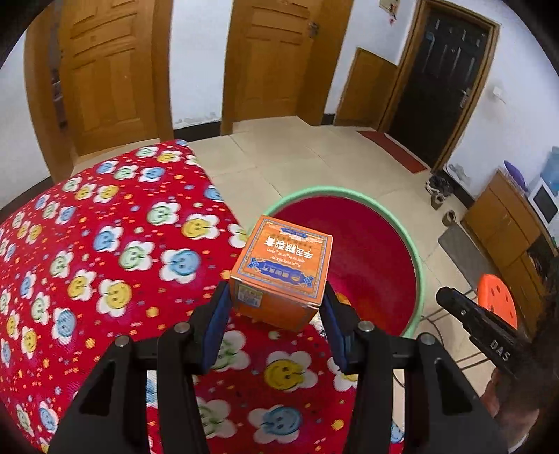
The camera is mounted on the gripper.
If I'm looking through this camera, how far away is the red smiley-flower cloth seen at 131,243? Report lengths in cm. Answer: Its depth is about 18.2cm.
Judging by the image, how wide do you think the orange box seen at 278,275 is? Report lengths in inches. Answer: 1.7in, roughly.
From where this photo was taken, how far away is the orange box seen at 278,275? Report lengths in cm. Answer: About 9.8cm.
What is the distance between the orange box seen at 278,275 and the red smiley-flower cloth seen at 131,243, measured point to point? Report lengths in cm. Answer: That's roughly 17.1cm.
